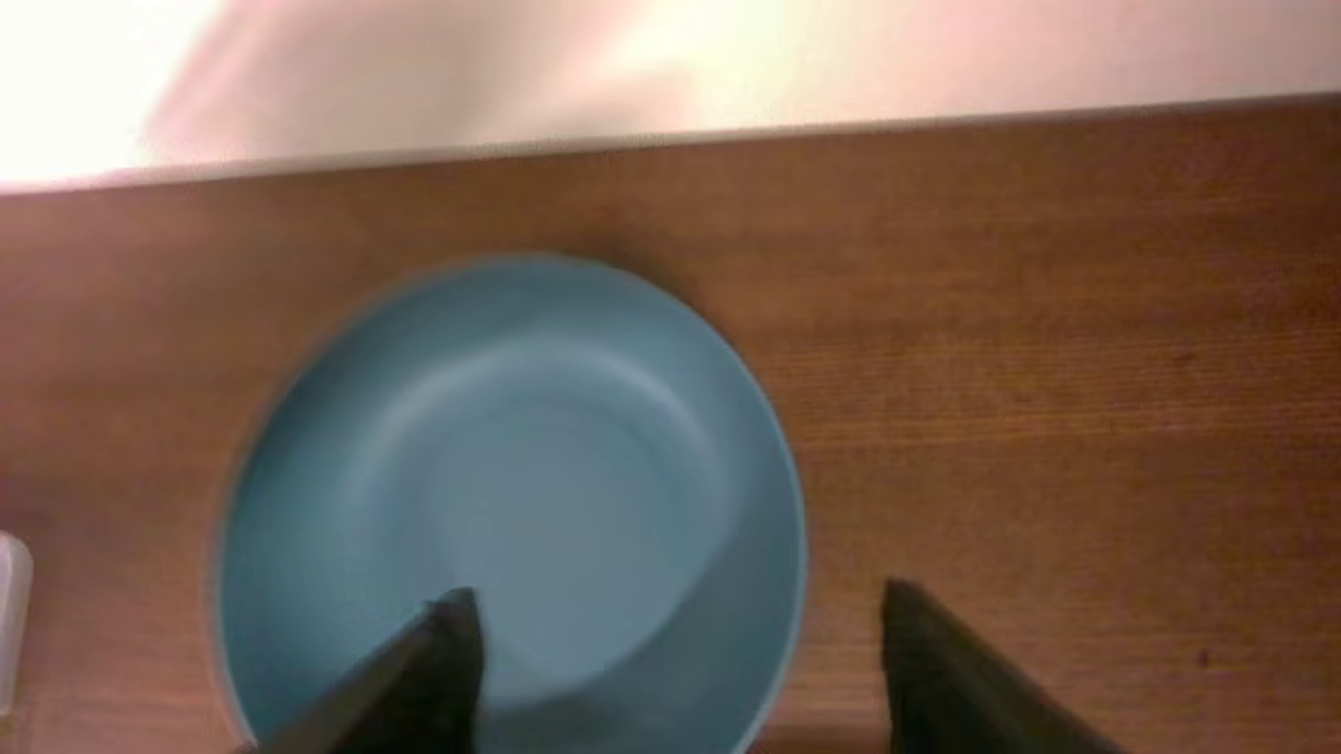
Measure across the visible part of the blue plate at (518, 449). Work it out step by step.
Actual size ≈ 20.9 cm
Opposite edges: (233, 504), (801, 504)
Apparent size = 801 − 233 = 568 px
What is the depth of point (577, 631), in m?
0.26
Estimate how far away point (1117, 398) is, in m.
0.27
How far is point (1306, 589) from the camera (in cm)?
24.2
